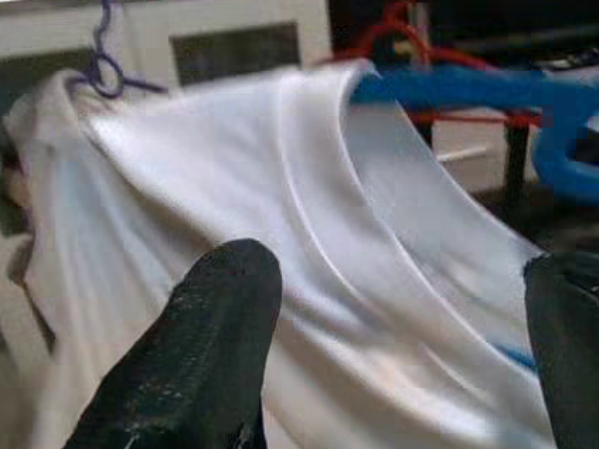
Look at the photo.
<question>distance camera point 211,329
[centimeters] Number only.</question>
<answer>7.1</answer>
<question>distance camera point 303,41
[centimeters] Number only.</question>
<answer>98.9</answer>
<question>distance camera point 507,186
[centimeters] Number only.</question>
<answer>81.9</answer>
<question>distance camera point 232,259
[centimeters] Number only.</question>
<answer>9.3</answer>
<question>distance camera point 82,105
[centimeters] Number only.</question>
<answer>51.8</answer>
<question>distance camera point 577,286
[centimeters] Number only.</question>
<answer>7.8</answer>
